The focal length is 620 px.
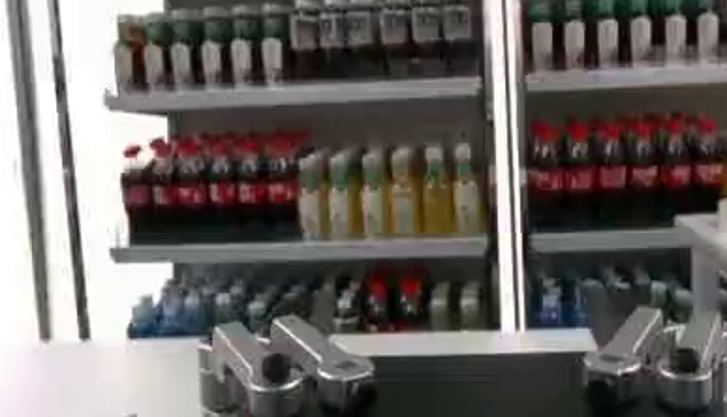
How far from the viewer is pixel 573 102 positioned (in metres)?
1.58

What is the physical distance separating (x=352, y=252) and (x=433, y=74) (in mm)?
448

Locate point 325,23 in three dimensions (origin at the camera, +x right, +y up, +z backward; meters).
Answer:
(-0.084, 0.427, -1.435)

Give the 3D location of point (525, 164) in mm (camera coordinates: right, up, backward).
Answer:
(333, 90, -1248)

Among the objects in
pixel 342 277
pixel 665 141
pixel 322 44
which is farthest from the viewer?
pixel 342 277

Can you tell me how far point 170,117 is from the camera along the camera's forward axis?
6.079ft

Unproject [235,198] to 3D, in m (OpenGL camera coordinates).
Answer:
(-0.290, 0.026, -1.493)

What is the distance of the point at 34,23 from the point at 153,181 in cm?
108.5

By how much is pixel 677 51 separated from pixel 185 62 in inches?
44.63

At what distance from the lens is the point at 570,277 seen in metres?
1.48

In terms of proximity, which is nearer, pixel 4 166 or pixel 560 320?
pixel 560 320

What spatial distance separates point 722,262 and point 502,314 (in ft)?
1.50

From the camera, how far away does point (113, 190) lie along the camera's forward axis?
7.376 ft

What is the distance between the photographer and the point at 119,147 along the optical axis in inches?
87.43

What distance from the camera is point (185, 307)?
1.57 meters

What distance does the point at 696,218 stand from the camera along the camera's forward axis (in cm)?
110.9

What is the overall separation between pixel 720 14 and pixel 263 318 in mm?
1245

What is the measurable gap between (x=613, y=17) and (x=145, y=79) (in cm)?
110.5

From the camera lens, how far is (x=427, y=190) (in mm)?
1404

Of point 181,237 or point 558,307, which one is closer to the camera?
point 558,307

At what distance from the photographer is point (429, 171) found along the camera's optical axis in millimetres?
1398

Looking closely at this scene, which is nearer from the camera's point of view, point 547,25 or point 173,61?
point 547,25

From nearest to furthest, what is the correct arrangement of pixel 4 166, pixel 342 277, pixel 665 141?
pixel 665 141 → pixel 342 277 → pixel 4 166
